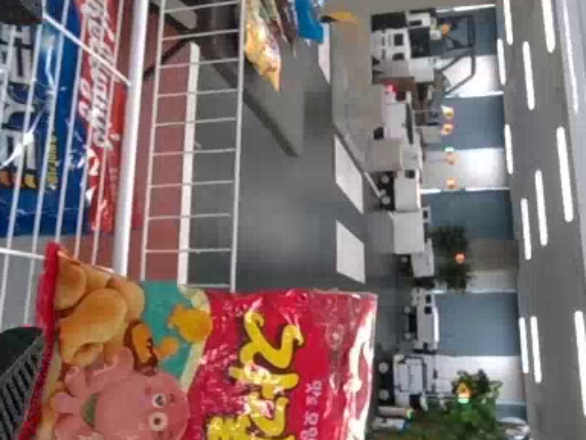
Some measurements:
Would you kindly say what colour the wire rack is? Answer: The wire rack is white.
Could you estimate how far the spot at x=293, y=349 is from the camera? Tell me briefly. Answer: Around 39.4 centimeters.
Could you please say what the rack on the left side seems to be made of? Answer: It seems to be made of coated metal wire.
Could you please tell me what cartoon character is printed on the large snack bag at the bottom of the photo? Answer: A smiling pink octopus-like character is printed on it.
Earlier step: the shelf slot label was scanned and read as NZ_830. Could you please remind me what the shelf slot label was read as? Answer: NZ_830
